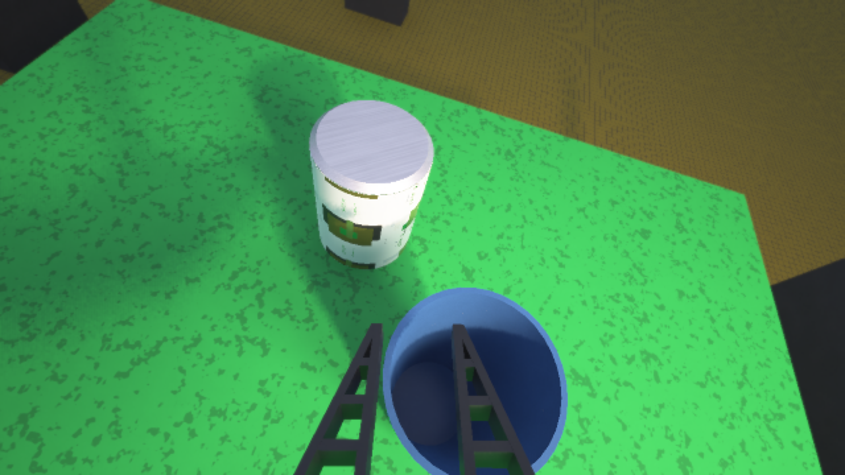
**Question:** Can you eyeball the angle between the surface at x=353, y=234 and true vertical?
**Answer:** 0 degrees

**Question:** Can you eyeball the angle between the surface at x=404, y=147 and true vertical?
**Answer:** 90 degrees

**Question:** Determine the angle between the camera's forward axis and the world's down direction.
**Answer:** 31 degrees

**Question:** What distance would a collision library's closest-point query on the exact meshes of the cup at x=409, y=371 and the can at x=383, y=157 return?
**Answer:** 6.4 cm

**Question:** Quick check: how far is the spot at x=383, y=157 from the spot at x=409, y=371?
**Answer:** 14.9 cm

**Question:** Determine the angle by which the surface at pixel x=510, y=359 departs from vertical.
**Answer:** 7 degrees

